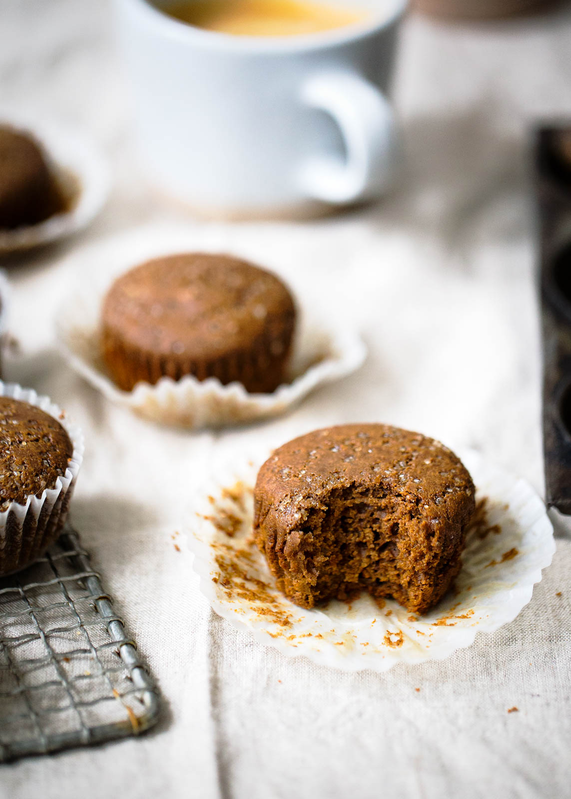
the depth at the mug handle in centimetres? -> 56.6 centimetres
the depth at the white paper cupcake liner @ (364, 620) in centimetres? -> 42.1 centimetres
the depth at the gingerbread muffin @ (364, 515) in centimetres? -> 42.4 centimetres
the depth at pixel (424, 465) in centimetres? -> 42.8 centimetres
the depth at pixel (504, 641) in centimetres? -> 42.1 centimetres
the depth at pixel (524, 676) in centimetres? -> 41.1 centimetres
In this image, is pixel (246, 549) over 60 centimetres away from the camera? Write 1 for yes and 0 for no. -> 0
